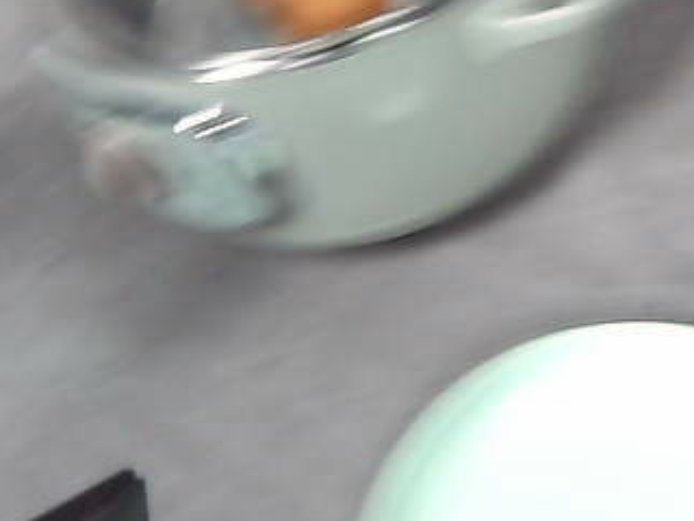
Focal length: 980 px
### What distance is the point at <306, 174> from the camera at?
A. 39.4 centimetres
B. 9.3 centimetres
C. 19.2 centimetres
A. 39.4 centimetres

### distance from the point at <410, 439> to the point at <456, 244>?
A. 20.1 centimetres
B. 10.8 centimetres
B. 10.8 centimetres

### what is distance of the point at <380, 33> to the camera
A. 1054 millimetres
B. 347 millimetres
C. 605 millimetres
B. 347 millimetres

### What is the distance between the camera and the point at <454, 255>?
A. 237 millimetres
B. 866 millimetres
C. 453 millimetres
C. 453 millimetres

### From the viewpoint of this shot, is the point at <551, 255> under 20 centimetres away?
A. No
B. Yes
A. No

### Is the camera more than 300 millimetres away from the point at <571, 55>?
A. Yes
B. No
A. Yes

